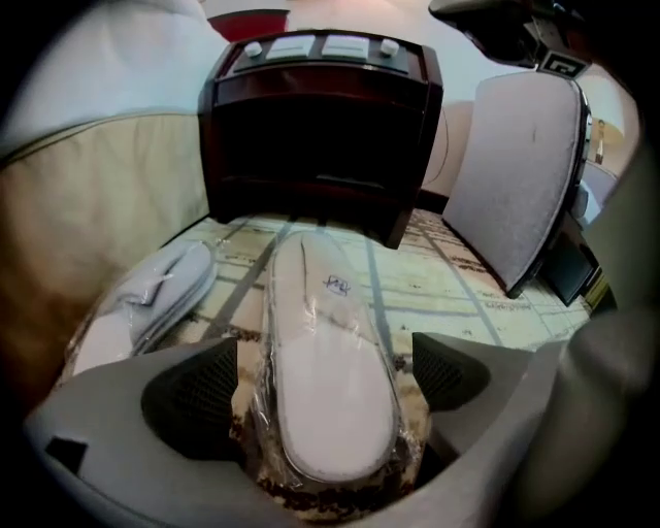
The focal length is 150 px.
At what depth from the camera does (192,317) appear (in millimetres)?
163

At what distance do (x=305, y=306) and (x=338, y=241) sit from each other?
23.7 centimetres

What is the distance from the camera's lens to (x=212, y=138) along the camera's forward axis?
0.26m

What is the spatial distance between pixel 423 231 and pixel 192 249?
0.63m

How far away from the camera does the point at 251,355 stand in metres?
0.14

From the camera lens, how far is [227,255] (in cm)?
27.8

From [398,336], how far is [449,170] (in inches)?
36.44

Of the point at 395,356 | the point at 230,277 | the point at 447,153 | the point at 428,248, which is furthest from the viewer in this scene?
the point at 447,153

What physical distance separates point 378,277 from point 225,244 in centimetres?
32.2

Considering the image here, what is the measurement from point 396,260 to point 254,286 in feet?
0.94

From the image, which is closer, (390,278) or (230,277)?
(230,277)

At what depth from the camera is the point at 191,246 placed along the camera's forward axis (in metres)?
0.19

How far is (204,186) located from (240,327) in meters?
0.40

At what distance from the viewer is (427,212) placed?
73.5 cm

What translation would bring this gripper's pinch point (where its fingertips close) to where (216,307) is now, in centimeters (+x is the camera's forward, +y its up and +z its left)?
(7.3, -1.2, 15.8)

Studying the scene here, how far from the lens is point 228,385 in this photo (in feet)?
0.26

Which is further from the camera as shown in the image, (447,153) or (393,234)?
(447,153)

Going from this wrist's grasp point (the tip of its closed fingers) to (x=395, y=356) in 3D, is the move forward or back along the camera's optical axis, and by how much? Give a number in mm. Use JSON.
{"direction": "forward", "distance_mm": 48}

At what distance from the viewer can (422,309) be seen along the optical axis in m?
0.22

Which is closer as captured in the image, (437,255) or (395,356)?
(395,356)

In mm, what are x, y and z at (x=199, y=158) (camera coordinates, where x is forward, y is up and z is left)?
(289, 261, 321)

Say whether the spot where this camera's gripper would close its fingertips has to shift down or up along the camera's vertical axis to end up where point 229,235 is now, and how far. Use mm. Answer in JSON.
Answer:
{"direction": "up", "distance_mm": 112}

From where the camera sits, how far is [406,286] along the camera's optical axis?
262mm

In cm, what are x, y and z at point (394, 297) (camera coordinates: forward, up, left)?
(23.7, -6.0, -11.2)

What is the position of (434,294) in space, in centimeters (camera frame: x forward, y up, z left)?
(25.0, -6.3, -20.3)

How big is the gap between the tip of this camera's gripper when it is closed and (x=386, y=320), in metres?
0.12

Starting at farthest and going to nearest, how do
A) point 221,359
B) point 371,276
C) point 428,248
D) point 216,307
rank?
point 428,248
point 371,276
point 216,307
point 221,359
